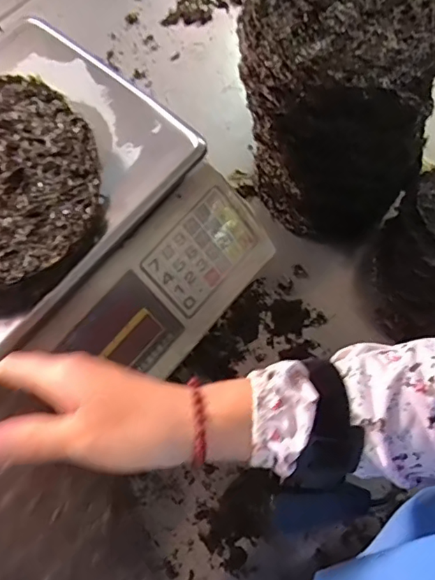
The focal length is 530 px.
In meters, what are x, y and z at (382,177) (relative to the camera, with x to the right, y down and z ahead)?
(0.210, -0.142, 0.676)

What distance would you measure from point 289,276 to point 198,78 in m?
0.367

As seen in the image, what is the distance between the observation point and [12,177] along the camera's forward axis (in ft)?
1.429

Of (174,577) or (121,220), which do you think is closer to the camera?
(121,220)

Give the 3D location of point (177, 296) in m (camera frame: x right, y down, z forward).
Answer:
(-0.038, 0.007, 0.503)

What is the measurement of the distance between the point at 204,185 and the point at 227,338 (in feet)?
0.893

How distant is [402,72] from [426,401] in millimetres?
350

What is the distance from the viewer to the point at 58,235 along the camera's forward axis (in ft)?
1.377

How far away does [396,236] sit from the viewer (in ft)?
2.275

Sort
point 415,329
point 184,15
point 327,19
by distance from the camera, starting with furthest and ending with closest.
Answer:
point 184,15 → point 415,329 → point 327,19

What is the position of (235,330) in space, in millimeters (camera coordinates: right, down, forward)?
(25, 56, 728)

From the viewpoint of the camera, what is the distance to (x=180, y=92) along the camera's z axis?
0.870 m

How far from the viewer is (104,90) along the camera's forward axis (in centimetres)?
49.3

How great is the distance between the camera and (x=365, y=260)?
2.485 ft

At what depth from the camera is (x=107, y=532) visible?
297 mm

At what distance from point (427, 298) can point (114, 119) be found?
44.9 cm

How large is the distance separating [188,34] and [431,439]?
2.714ft

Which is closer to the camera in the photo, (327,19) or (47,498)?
(47,498)

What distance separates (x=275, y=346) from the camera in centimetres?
72.5

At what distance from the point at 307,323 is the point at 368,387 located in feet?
1.450

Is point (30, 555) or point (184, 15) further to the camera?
point (184, 15)

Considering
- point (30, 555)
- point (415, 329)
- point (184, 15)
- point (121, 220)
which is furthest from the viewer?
point (184, 15)

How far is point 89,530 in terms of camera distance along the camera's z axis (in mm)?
295
